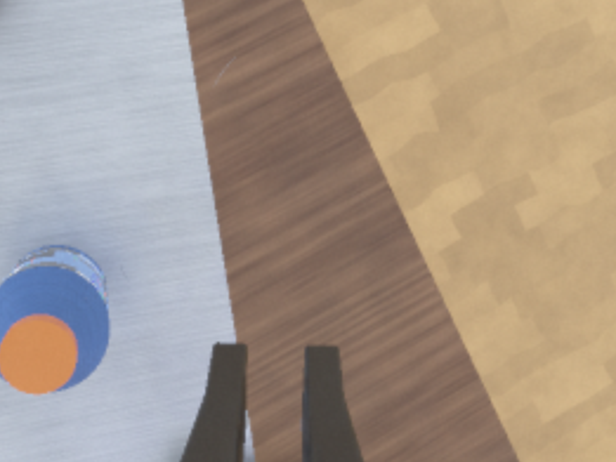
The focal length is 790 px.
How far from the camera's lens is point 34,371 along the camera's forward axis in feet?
1.009

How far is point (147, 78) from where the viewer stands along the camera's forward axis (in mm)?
461

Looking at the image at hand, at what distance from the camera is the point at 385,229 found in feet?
1.664

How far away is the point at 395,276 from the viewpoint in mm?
512

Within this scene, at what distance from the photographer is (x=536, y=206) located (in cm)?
123.0

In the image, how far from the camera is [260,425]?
49.7 centimetres

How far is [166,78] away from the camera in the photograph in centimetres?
46.4
